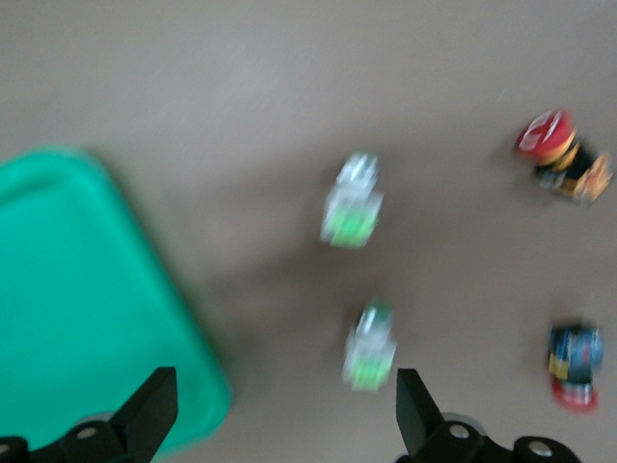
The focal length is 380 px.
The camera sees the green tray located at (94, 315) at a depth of 31.7 centimeters.
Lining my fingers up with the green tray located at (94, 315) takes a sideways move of 17.5 centimeters left.
